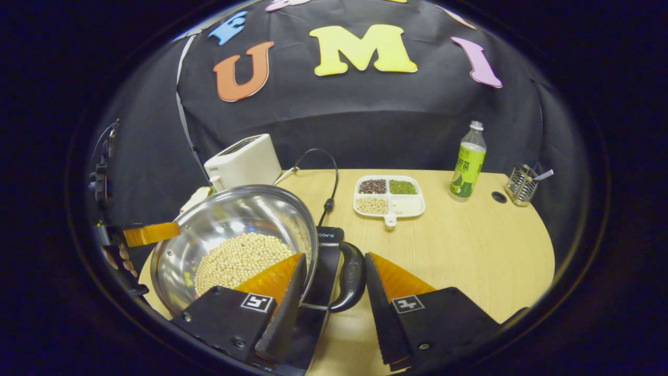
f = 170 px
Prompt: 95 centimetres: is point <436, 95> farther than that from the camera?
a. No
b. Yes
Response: a

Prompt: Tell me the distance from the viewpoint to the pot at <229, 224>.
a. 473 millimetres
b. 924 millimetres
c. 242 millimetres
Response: c

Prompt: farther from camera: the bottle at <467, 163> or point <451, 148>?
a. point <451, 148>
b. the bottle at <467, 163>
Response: a

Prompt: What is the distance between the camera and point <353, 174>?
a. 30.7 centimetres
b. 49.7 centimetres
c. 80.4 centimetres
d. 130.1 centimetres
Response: b

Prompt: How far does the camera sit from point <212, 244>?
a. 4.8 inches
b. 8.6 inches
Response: b

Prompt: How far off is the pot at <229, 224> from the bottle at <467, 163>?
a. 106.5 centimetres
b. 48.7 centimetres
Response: b

